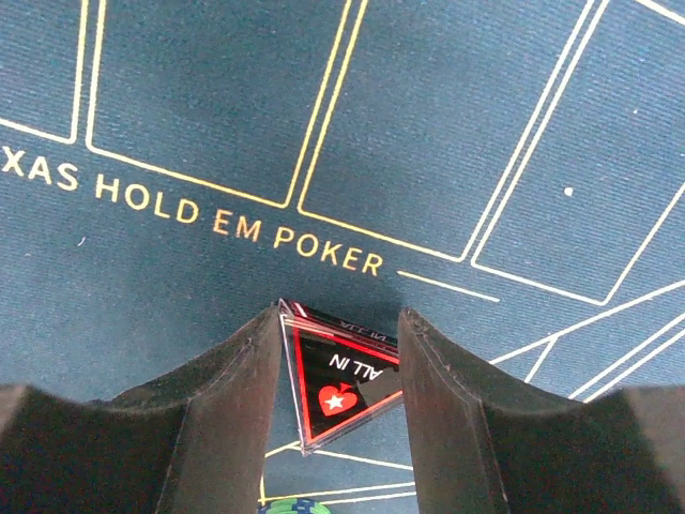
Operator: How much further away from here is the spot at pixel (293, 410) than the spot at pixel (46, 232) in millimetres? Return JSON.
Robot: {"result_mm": 40}
